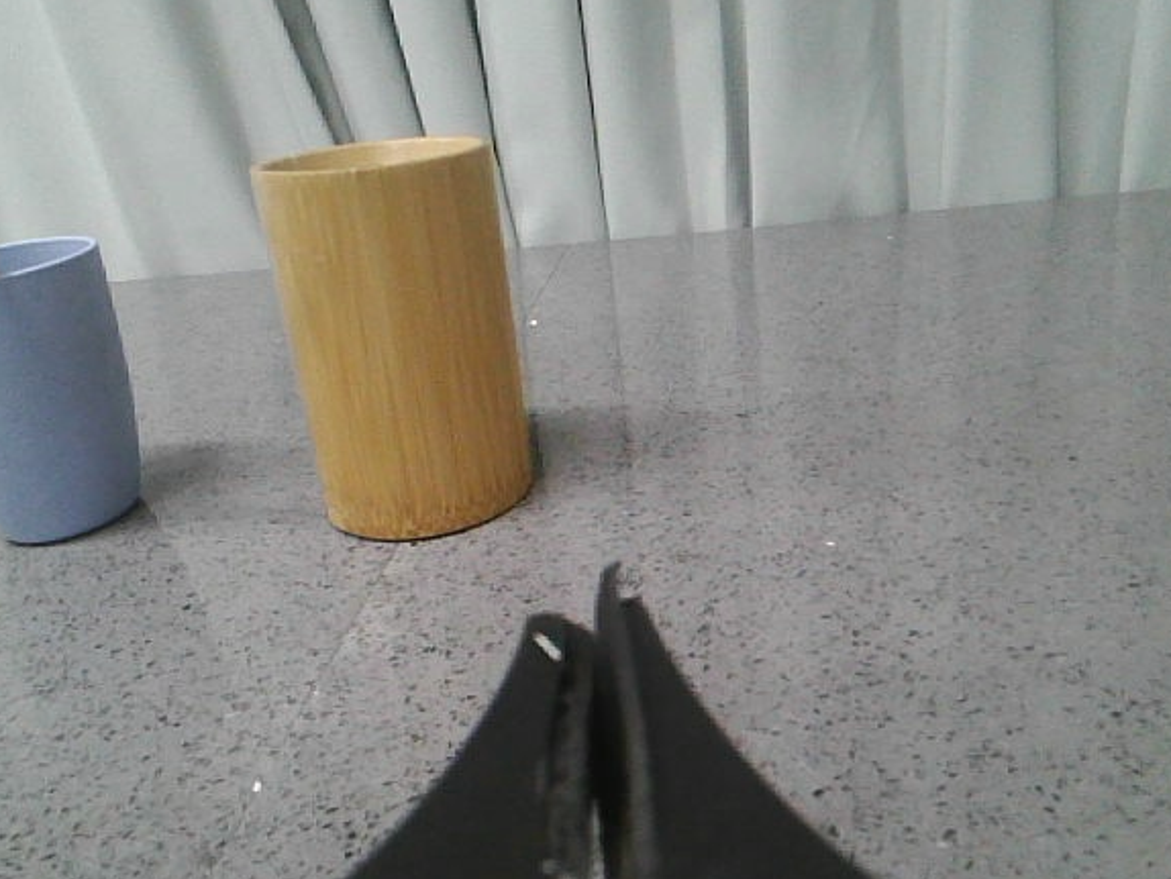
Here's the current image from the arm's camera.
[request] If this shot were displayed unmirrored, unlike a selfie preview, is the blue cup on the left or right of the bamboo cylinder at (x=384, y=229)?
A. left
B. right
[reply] A. left
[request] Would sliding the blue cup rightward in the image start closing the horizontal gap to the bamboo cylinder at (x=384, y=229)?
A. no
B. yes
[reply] B. yes
